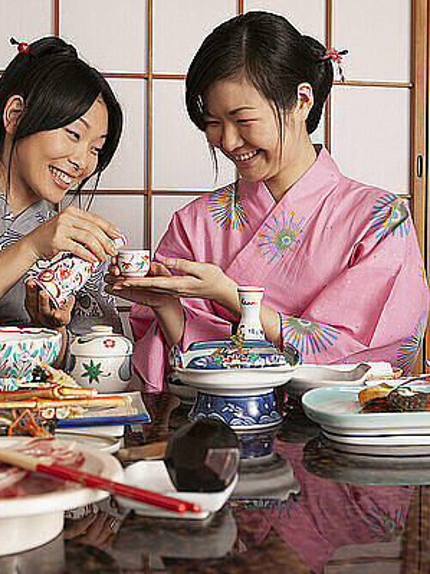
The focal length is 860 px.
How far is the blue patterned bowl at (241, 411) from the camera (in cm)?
133.3
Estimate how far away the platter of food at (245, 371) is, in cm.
130.5
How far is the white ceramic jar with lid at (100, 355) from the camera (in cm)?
160.6
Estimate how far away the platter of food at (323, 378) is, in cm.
158.9
